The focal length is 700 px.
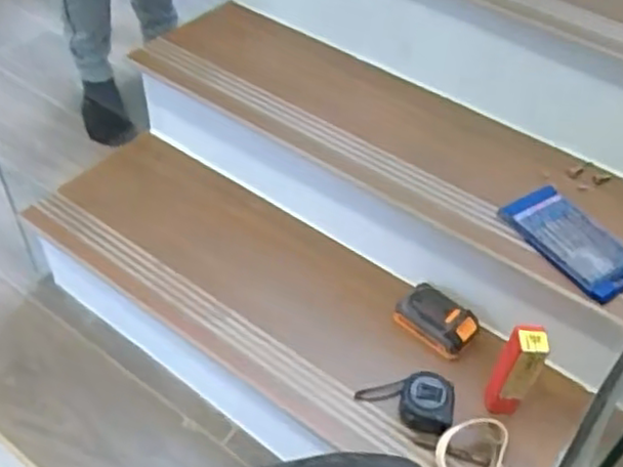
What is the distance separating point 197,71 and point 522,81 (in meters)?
0.51

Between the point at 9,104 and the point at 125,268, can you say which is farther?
the point at 9,104

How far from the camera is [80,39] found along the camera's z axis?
1546 mm

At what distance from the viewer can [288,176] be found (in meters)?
1.13

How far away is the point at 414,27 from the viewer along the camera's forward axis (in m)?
1.12

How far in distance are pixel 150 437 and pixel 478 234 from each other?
61.2 cm

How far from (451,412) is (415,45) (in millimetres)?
587

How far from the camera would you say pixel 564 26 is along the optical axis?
3.199 feet

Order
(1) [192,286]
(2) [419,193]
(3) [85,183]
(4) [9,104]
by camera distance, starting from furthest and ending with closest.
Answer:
1. (4) [9,104]
2. (3) [85,183]
3. (1) [192,286]
4. (2) [419,193]

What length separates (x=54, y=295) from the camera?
1320 millimetres

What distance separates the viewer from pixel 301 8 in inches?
49.19

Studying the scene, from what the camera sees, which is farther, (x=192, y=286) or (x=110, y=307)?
(x=110, y=307)

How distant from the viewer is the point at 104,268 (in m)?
1.10

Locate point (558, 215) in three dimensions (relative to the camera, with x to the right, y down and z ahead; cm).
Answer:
(33.7, -2.4, 94.6)

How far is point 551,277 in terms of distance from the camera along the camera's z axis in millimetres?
905

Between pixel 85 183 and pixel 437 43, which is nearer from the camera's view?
pixel 437 43

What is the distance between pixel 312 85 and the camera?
1239mm

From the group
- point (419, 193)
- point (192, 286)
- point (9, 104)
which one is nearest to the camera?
point (419, 193)

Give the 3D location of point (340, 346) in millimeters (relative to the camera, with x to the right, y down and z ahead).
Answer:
(43, 166, 1031)

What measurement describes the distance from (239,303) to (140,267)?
0.17 meters

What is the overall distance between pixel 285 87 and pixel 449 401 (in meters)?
0.63

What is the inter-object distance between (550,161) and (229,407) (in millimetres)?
639

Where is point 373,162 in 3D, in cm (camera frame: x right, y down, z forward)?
(9.1, -10.5, 103.4)
